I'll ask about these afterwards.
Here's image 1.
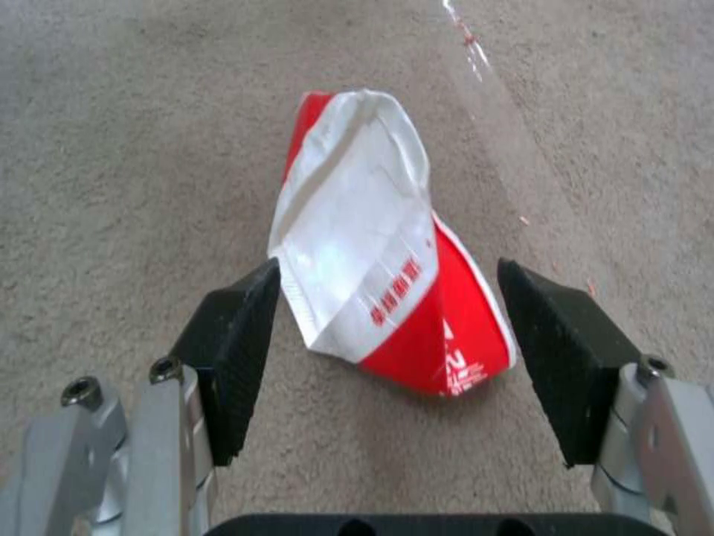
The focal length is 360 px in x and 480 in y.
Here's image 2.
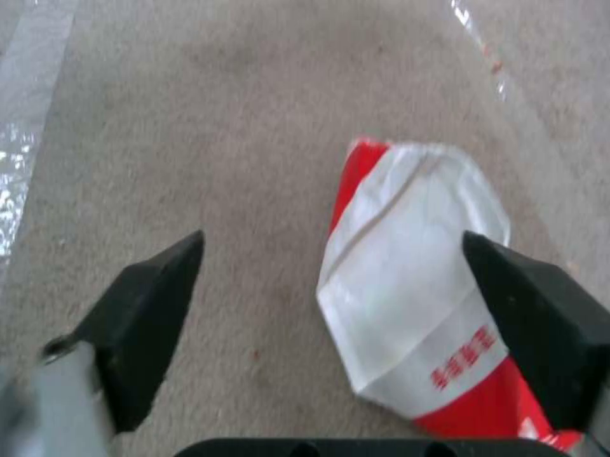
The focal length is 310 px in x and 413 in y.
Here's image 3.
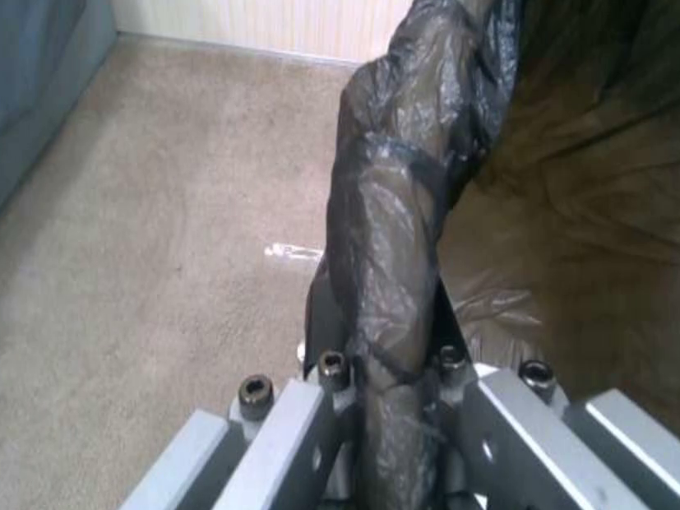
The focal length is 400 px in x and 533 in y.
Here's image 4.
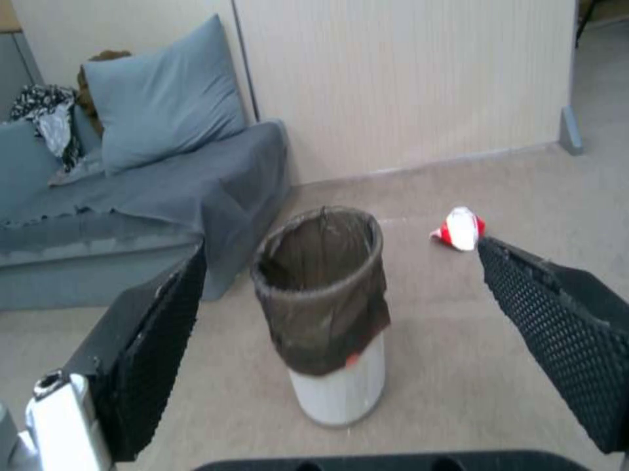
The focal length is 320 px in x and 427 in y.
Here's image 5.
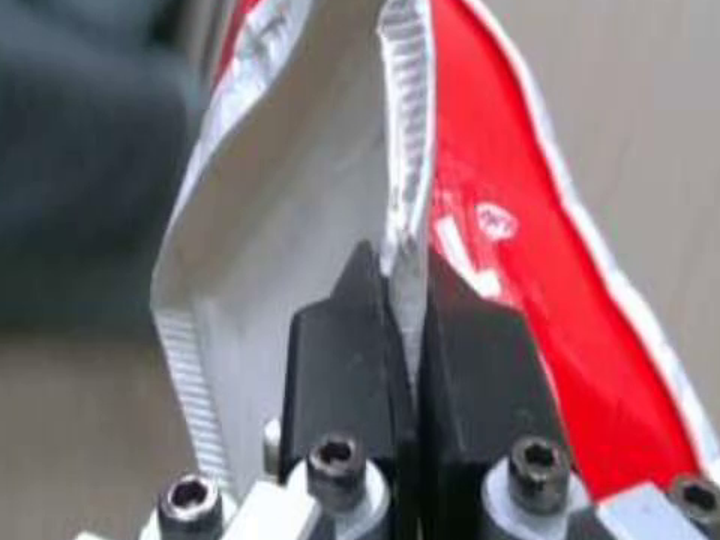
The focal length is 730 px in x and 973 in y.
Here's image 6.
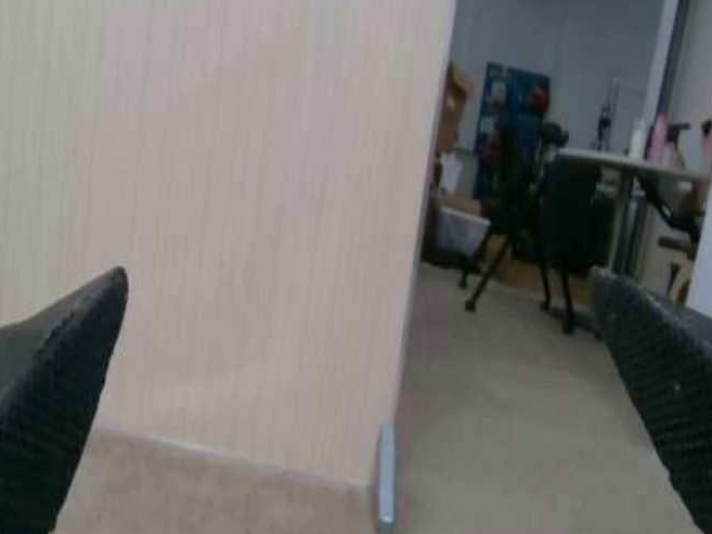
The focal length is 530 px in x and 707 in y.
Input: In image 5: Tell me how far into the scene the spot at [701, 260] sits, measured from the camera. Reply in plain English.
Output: The spot at [701, 260] sits 561 mm from the camera.
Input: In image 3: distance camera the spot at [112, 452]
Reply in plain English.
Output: The spot at [112, 452] has a depth from the camera of 436 mm.
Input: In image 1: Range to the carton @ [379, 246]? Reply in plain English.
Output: The carton @ [379, 246] appears at a camera distance of 184 mm.
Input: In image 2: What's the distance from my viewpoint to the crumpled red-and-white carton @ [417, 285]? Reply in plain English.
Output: By my estimate, the crumpled red-and-white carton @ [417, 285] is 150 mm from the camera.
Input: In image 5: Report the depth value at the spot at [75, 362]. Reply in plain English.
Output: The camera is separated from the spot at [75, 362] by 937 mm.
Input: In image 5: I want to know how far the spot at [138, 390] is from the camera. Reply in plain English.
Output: The depth at the spot at [138, 390] is 955 mm.
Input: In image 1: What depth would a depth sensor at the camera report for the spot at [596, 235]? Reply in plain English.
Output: The range from the camera to the spot at [596, 235] is 264 mm.
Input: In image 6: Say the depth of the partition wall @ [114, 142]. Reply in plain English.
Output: The distance from the camera to the partition wall @ [114, 142] is 920 mm.
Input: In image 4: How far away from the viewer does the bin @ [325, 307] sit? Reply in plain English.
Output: Seen from the camera, the bin @ [325, 307] lies at a depth of 483 mm.
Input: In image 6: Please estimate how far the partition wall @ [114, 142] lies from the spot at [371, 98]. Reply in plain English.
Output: From the partition wall @ [114, 142] to the spot at [371, 98] it is 468 mm.
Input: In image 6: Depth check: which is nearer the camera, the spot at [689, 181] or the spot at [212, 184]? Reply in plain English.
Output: For the spot at [689, 181] versus the spot at [212, 184], closer to the camera is the spot at [212, 184].
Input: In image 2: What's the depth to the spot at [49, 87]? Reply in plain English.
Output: The spot at [49, 87] lies at roughly 255 mm from the camera.
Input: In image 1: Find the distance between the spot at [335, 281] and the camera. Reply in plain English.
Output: The depth at the spot at [335, 281] is 195 mm.
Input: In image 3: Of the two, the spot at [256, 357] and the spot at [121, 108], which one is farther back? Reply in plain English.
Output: Of the spot at [256, 357] and the spot at [121, 108], the one with the larger depth is the spot at [121, 108].
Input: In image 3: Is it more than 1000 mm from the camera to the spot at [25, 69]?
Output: No
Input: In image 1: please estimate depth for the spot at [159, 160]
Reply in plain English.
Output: The spot at [159, 160] appears at a camera distance of 243 mm.
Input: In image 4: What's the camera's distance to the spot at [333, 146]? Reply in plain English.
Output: The z-distance from the camera to the spot at [333, 146] is 1541 mm.
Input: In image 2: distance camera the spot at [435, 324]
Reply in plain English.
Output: The camera sees the spot at [435, 324] at a depth of 144 mm.
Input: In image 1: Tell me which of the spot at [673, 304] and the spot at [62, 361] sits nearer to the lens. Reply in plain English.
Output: Looking at the spot at [673, 304] and the spot at [62, 361], what sits nearer the lens is the spot at [62, 361].
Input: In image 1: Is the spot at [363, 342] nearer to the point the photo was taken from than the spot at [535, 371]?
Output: No
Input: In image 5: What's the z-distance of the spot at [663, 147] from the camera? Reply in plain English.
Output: By my estimate, the spot at [663, 147] is 581 mm from the camera.
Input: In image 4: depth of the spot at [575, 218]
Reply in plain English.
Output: Measured from the camera, the spot at [575, 218] is 864 mm away.
